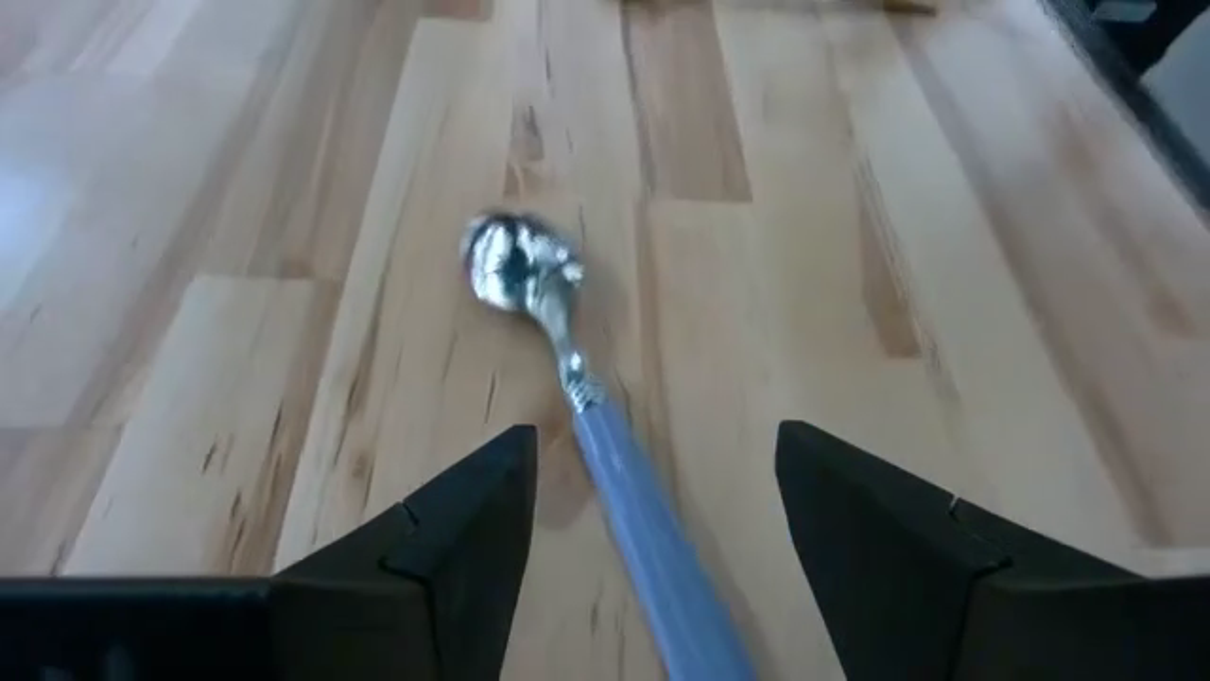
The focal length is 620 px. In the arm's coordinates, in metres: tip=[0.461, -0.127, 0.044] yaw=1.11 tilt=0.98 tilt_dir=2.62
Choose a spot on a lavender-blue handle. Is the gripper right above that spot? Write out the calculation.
Lavender-blue handle: pixel (700, 644)
Where the gripper would land: (634, 535)
Offset right in the image ≈ 0.014 m
Offset up in the image ≈ -0.024 m
Image right, in the arm's axes = (cos(yaw), sin(yaw)) = (cos(1.11), sin(1.11)) = (0.445, 0.896)
Image up, in the arm's axes = (-sin(yaw), cos(yaw)) = (-0.896, 0.445)
Move = offset right × image right + offset up × image up = 0.014 × (0.445, 0.896) + (-0.024) × (-0.896, 0.445) = (0.028, 0.002) m
New position = tip + move = (0.461, -0.127) + (0.028, 0.002) = (0.489, -0.125) m
Length of the move = √(0.028² + 0.002²) = 0.028 m
Lined up (within 0.02 m)? 0.028 ≥ 0.02, so no
